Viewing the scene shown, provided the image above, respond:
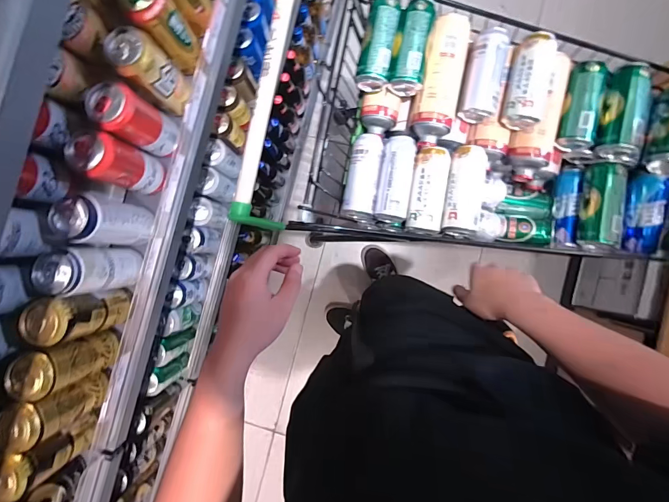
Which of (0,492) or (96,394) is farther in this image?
(96,394)

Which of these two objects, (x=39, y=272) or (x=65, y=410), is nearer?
(x=39, y=272)

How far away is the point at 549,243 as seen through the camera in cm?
79.8

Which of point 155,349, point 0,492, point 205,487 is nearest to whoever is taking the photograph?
point 205,487

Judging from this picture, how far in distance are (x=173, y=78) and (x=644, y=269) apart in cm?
135.0

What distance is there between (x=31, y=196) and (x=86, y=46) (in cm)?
22.0

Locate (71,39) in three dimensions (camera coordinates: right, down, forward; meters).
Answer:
(-0.346, -0.278, 0.422)

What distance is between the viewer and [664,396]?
1.174 feet

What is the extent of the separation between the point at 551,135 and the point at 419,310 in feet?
1.548

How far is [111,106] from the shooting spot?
43.5 centimetres

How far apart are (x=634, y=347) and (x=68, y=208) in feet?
2.210

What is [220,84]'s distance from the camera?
629mm

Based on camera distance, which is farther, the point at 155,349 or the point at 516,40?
the point at 155,349

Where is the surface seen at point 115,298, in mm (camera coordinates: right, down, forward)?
(-361, 77, 564)

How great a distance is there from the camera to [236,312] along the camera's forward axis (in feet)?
1.273

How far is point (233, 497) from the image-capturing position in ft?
1.305

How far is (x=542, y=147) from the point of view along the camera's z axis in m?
0.737

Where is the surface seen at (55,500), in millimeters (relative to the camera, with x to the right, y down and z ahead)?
(-434, 386, 545)

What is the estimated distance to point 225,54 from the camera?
2.044ft

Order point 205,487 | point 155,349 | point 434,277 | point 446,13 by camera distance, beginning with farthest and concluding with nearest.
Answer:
point 434,277 → point 155,349 → point 446,13 → point 205,487

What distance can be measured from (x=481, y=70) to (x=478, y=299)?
0.448m

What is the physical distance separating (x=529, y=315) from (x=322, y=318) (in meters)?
1.094

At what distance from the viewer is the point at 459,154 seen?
0.709 metres
